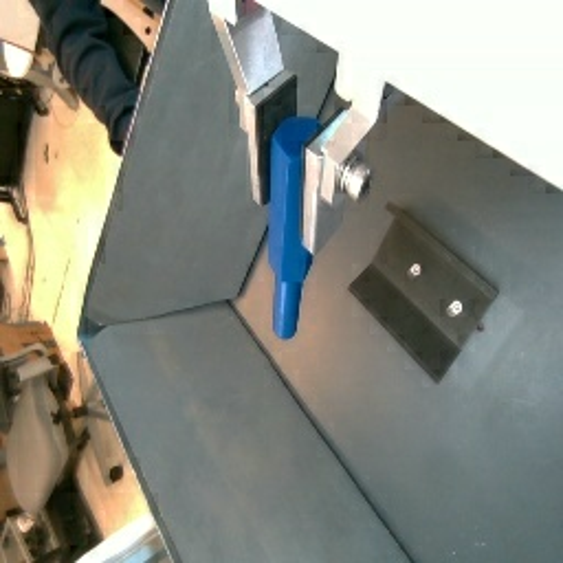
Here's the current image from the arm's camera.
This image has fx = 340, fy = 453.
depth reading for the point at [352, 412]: 16.8 inches.
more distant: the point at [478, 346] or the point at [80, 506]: The point at [80, 506].
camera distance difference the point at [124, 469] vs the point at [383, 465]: 62.6 inches.
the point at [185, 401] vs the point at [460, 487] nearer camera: The point at [460, 487].
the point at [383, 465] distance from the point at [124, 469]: 78.7 inches.
